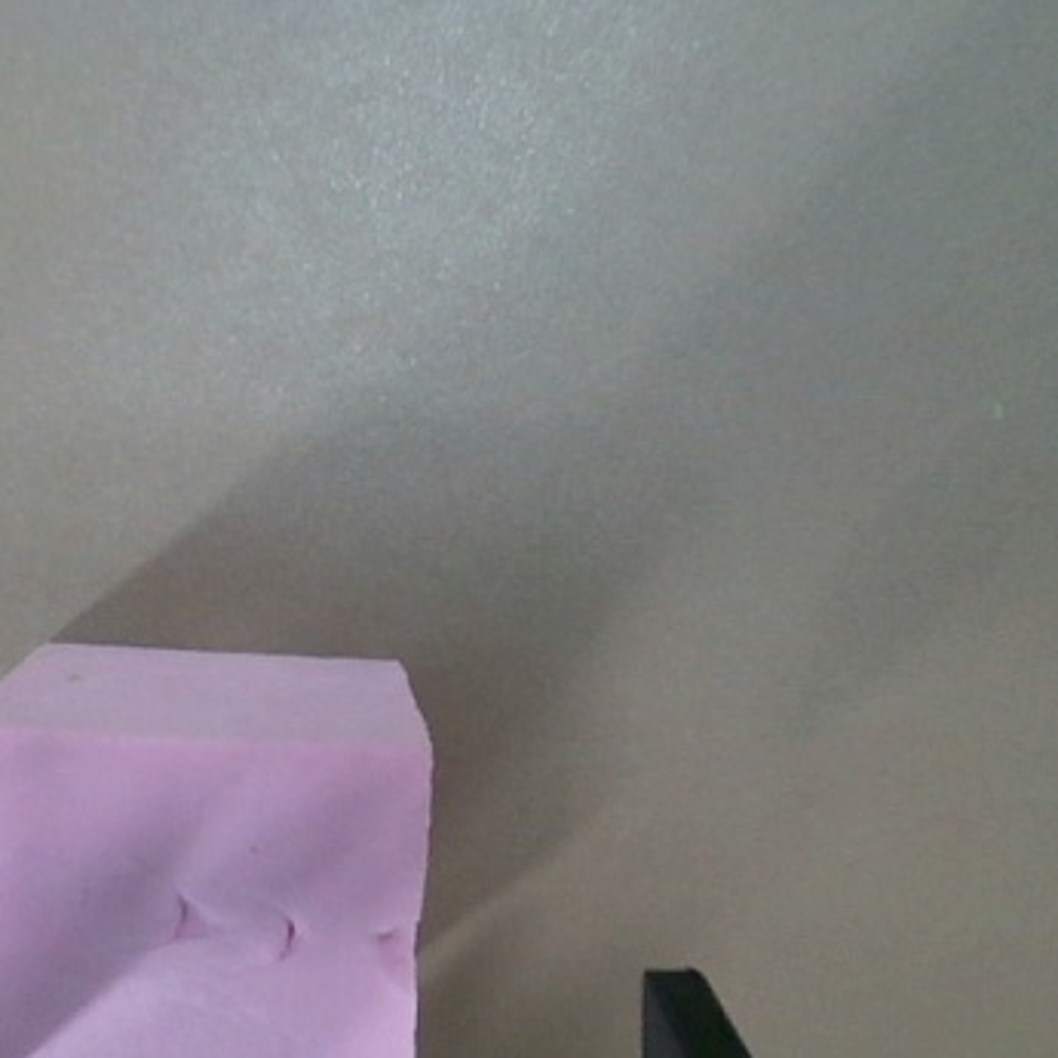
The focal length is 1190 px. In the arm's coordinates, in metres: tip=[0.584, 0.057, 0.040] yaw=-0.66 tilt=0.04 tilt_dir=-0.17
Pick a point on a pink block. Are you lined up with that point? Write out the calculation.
Pink block: at (188, 835)
Spot straight below the gripper: (297, 988)
Offset right in the image ≈ -0.012 m
Offset up in the image ≈ 0.026 m
Image right, in the arm's axes = (cos(yaw), sin(yaw)) = (cos(-0.66), sin(-0.66)) = (0.790, -0.613)
Image up, in the arm's axes = (-sin(yaw), cos(yaw)) = (0.613, 0.790)
Move = offset right × image right + offset up × image up = -0.012 × (0.790, -0.613) + 0.026 × (0.613, 0.790) = (0.006, 0.028) m
Target = tip + move = (0.584, 0.057) + (0.006, 0.028) = (0.590, 0.085) m
Length of the move = √(0.006² + 0.028²) = 0.029 m
Lined up (within 0.02 m)? 0.029 ≥ 0.02, so no
